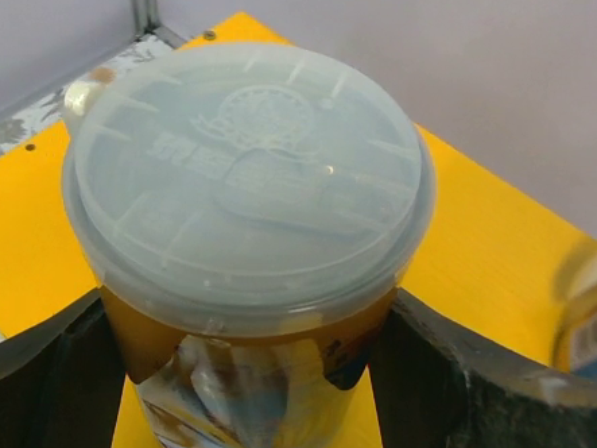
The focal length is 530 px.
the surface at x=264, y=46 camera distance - 108 mm
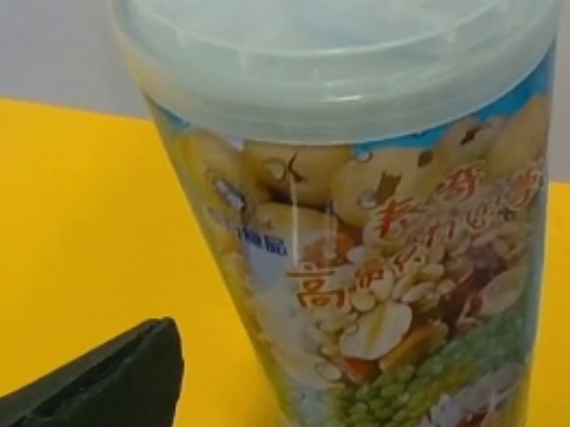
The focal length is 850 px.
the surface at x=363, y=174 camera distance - 115 mm
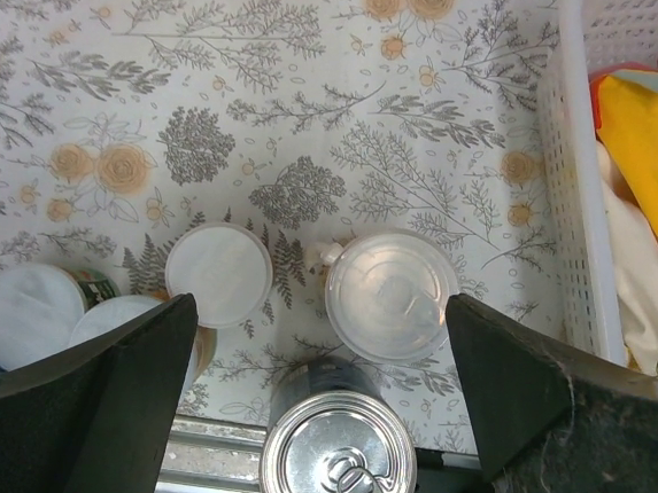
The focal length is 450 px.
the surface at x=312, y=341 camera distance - 353 mm
